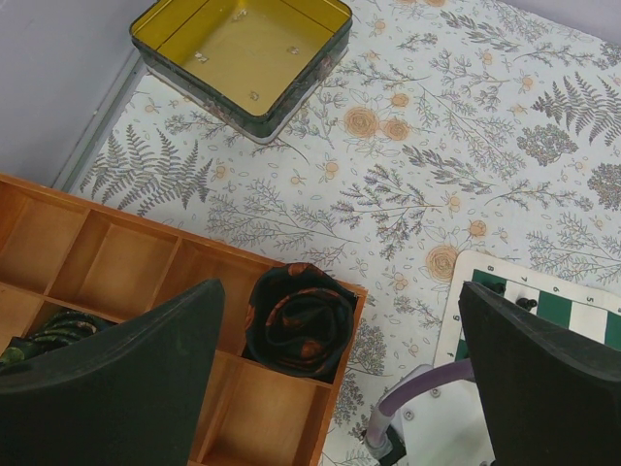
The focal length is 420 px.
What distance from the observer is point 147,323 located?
0.10 metres

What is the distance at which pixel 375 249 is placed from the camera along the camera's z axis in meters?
0.43

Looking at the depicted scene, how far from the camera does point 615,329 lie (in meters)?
0.40

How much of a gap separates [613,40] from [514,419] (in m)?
0.62

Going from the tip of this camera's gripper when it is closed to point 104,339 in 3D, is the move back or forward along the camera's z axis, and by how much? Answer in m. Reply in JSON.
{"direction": "back", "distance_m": 0.054}

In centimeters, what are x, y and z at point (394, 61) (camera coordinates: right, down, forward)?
(10.1, -20.5, 49.4)

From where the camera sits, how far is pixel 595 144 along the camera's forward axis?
1.538ft

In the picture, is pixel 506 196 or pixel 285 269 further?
pixel 506 196

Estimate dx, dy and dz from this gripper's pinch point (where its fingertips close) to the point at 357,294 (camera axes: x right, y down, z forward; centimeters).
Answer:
(3.0, 3.4, 21.6)

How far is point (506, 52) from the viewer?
0.50 m

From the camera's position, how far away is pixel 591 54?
1.658 feet

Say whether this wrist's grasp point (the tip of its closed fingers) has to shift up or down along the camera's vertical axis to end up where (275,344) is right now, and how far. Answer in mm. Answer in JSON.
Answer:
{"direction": "down", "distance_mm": 70}

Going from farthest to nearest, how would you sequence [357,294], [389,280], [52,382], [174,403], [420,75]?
[420,75]
[389,280]
[357,294]
[174,403]
[52,382]

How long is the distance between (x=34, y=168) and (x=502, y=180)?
495mm

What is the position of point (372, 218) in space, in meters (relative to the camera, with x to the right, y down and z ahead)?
(0.066, -0.015, 0.437)

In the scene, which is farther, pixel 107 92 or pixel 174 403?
pixel 107 92

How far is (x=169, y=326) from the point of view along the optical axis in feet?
0.35

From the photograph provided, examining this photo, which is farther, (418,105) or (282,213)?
(418,105)

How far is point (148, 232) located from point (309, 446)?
9.56 inches

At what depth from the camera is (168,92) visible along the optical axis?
475 millimetres

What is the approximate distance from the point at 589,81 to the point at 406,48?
9.37 inches

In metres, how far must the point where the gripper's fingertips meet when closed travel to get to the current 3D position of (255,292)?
0.20

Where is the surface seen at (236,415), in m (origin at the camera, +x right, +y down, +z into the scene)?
(-0.066, 0.163, 0.379)

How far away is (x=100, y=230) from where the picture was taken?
41.0 centimetres

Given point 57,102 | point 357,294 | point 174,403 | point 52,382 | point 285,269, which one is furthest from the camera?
point 57,102

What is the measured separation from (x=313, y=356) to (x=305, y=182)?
18.5cm

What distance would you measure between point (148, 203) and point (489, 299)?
38.9 cm
